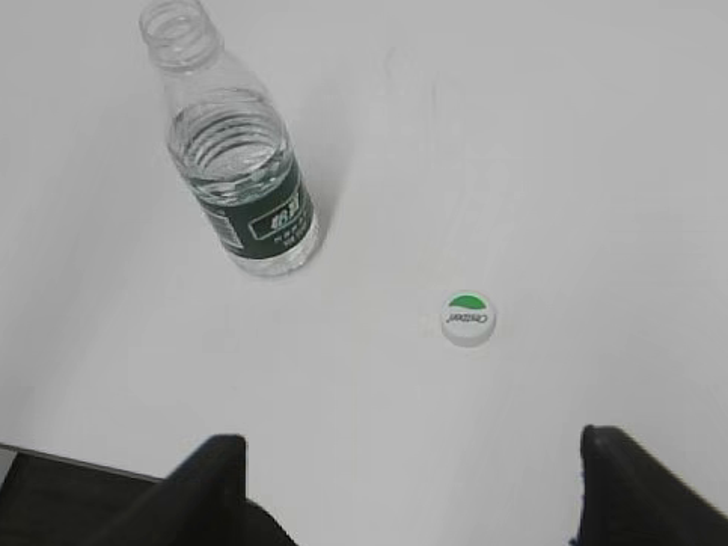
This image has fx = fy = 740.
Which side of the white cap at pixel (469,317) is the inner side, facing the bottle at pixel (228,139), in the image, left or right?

Left

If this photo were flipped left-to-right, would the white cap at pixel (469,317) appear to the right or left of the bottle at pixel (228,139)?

Left

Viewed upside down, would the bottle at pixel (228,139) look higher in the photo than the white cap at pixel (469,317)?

No

